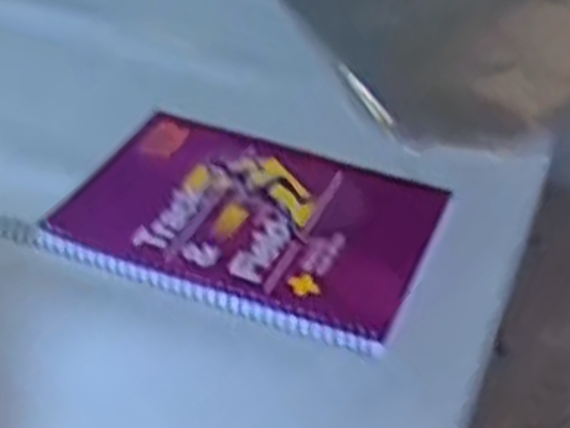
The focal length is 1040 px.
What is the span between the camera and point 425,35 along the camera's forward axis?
1.101m

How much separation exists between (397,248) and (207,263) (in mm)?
102

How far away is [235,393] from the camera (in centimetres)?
48.1

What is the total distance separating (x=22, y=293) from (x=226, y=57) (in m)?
0.294

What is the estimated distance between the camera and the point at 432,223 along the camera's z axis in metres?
0.580

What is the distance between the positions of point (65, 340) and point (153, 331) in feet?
0.139

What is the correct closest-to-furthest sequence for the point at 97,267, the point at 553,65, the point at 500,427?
the point at 97,267
the point at 553,65
the point at 500,427

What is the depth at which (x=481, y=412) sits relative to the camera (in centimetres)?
128.4

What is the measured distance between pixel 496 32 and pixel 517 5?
0.129ft

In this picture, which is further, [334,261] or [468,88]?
[468,88]

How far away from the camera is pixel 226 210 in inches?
22.89

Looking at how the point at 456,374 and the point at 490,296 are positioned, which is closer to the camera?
the point at 456,374

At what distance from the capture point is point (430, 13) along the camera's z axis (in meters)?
1.087

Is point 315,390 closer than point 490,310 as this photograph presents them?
Yes

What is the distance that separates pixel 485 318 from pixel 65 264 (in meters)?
0.225

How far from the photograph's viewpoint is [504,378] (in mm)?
1296

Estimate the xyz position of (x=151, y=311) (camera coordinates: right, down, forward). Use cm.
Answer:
(-6.6, 4.8, 51.1)

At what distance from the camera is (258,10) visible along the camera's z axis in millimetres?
759

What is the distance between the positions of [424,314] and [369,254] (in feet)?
0.169

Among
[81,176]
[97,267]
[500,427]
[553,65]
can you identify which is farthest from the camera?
[500,427]

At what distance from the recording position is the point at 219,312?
1.701 feet

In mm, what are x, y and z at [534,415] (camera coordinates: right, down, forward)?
(300, 243, 1271)

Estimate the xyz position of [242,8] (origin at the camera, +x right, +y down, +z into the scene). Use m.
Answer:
(-0.031, -0.151, 0.766)
